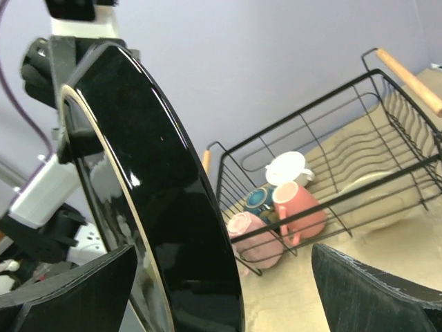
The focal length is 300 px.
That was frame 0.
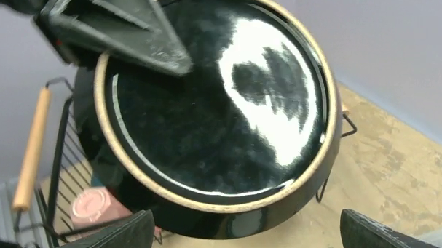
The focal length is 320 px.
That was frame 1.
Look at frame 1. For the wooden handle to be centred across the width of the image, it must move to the right.
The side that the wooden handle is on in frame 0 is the right.
